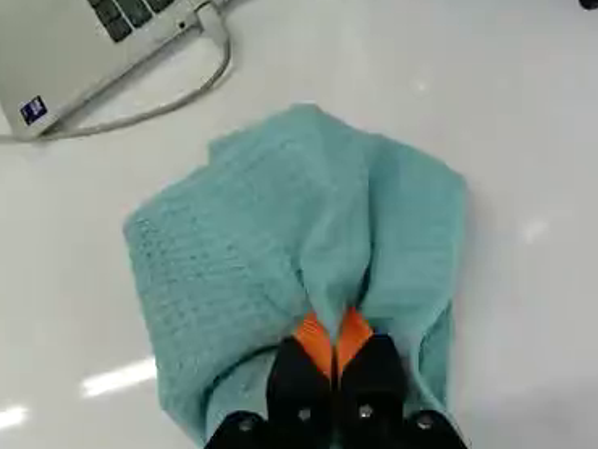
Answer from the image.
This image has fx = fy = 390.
From where the picture was taken, the surface at column 21, row 320 is about 26 centimetres away.
The distance between the lens and the surface at column 527, row 252 is 20 centimetres.
From the camera's viewpoint, the farther of the surface at column 128, row 381 and the surface at column 23, row 249 is the surface at column 23, row 249.
In terms of distance to the camera, between the surface at column 175, row 55 and the surface at column 303, row 399 the larger belongs to the surface at column 175, row 55.
The actual distance between the surface at column 303, row 399 and the surface at column 21, row 320 is close to 22 centimetres.
